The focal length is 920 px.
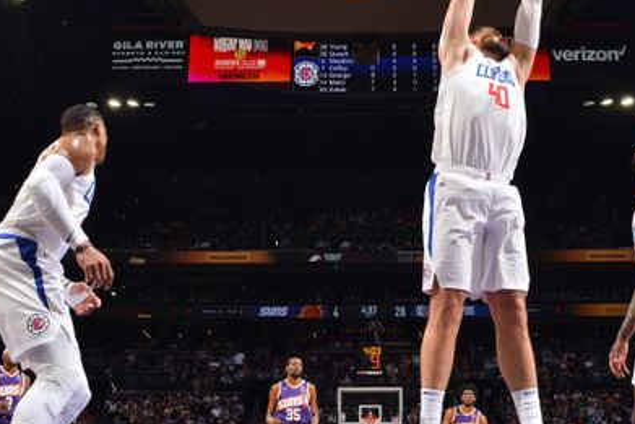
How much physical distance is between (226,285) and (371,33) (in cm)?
2150

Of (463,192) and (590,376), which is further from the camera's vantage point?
(590,376)

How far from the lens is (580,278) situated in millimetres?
36485

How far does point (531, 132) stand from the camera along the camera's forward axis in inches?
1320

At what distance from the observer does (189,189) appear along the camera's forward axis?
127ft

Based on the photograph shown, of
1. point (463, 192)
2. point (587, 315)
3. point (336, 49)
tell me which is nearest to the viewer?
point (463, 192)

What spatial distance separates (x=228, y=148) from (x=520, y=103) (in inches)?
1249

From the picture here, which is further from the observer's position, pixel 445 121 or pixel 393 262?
pixel 393 262

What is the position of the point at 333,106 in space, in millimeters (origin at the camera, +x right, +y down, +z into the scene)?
(503, -3209, 27727)

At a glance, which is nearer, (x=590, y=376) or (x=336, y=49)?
(x=336, y=49)

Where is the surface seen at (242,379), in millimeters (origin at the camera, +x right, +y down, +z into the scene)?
(-2687, 6066, 34052)

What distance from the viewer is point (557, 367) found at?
3328 centimetres

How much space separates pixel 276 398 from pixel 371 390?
17.5 metres

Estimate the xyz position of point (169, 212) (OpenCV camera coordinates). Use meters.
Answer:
(-6.06, -0.03, 38.30)

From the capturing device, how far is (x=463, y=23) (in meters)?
4.42

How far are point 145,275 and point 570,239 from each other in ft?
55.1

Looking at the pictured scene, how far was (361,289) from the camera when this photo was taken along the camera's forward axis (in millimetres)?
36941

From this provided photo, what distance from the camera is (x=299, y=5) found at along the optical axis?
17048mm

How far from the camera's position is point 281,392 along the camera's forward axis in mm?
11771

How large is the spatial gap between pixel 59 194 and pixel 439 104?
2079mm

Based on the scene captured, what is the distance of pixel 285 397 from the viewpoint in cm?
1175

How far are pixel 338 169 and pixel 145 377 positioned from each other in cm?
1109

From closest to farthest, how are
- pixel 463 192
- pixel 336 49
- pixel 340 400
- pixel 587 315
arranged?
pixel 463 192
pixel 336 49
pixel 340 400
pixel 587 315
